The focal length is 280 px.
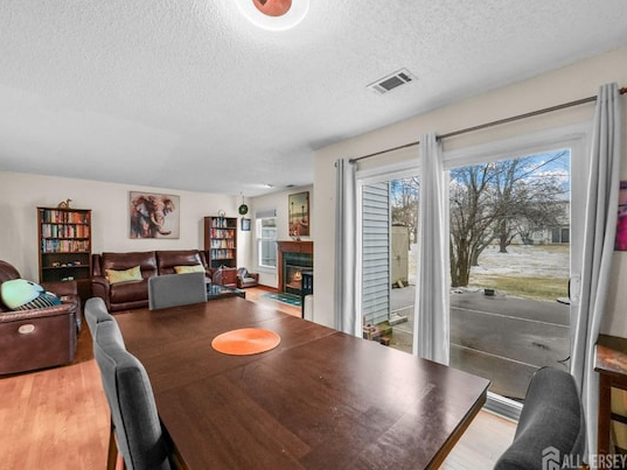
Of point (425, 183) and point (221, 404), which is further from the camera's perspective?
point (425, 183)

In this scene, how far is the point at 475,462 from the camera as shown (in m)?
1.67

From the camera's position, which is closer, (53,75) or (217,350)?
(217,350)

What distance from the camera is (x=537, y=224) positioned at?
208 cm

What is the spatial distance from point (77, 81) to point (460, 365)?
359cm

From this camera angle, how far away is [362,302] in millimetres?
3113

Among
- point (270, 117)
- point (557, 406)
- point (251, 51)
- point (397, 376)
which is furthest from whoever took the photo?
point (270, 117)

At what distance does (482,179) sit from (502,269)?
72cm

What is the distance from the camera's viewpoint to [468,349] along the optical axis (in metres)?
2.45

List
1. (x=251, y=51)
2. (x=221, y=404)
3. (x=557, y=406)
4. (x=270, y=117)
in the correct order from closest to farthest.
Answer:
(x=557, y=406), (x=221, y=404), (x=251, y=51), (x=270, y=117)

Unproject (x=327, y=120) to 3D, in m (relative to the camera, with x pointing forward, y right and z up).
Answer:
(2.58, 0.11, 1.06)

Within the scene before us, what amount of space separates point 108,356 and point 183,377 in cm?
38

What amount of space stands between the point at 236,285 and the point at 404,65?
5.70 meters

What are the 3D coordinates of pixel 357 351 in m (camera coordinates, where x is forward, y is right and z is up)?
(1.36, 0.20, -0.56)

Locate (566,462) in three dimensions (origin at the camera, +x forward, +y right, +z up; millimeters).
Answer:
(499, 416, -378)

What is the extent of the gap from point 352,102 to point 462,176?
109 cm

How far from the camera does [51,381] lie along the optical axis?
2.27 metres

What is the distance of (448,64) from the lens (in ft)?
5.92

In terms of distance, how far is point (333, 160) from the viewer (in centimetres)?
321

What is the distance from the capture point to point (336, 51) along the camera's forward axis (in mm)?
1630

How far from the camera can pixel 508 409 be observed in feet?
6.78

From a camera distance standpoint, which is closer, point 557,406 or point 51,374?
point 557,406

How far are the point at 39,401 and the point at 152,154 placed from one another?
2.74m
